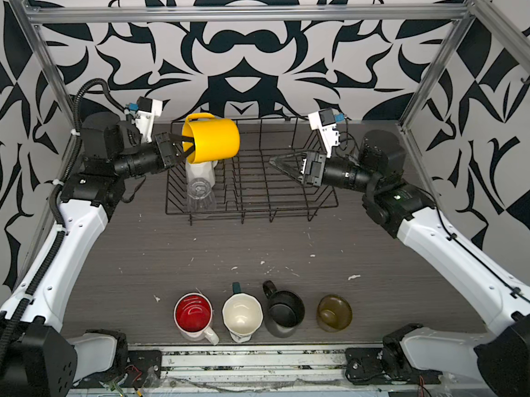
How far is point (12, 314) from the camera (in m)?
0.406
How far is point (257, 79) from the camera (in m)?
1.146
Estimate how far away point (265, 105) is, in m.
1.237
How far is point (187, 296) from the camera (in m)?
0.777
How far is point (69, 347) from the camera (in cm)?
45.0
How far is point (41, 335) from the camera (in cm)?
39.0
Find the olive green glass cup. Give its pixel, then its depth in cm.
(334, 311), 82.2 cm
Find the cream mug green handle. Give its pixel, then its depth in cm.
(243, 314), 81.0 cm
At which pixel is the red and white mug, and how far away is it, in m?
(192, 311), 0.815 m
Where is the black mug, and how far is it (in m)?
(286, 308), 0.830 m
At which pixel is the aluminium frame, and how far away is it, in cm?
(472, 8), 91.8 cm
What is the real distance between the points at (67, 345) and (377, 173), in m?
0.524
